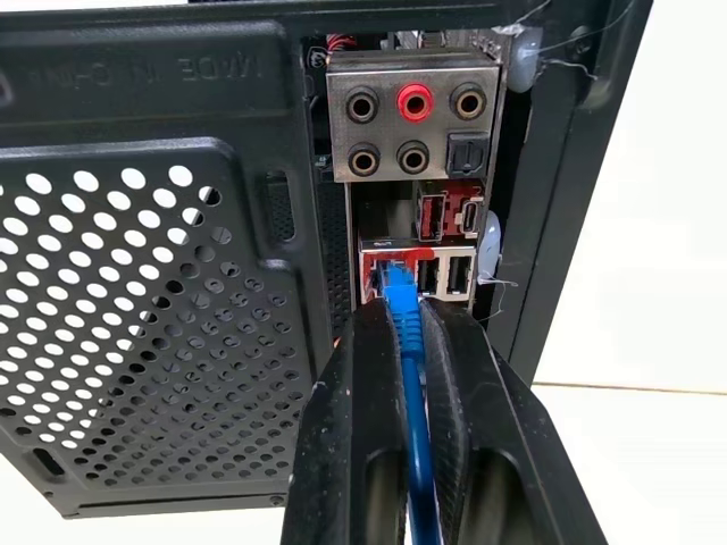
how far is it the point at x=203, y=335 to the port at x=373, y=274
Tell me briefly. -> It's about 5.3 cm.
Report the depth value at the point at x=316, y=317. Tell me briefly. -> I'd estimate 13.3 cm.
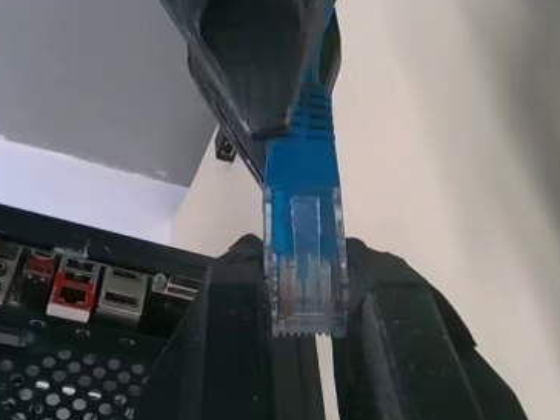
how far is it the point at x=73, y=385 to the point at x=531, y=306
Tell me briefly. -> It's about 18.4 cm.
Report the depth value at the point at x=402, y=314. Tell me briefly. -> I'd estimate 7.4 cm.
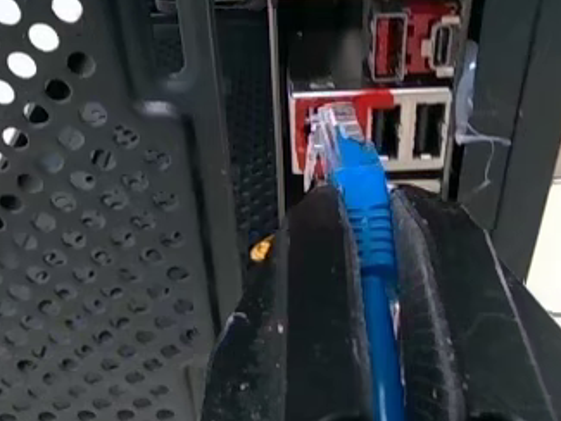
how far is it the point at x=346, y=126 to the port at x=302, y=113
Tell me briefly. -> It's about 1.2 cm.
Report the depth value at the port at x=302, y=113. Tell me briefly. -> I'd estimate 13.5 cm.
